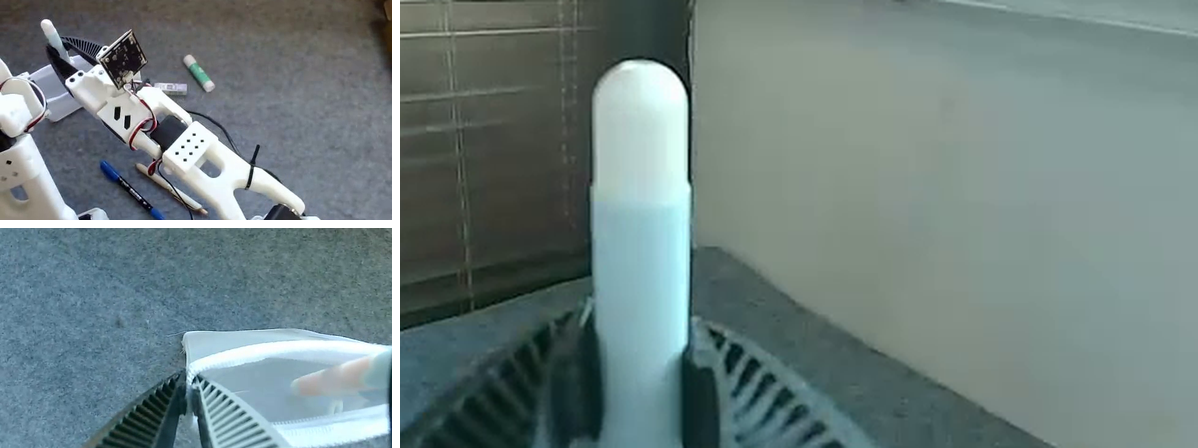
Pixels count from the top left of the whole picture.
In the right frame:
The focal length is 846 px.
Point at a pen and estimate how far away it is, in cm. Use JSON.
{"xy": [639, 211], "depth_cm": 11.2}
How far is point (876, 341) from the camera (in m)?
0.579
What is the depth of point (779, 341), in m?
0.583
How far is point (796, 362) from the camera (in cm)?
56.1
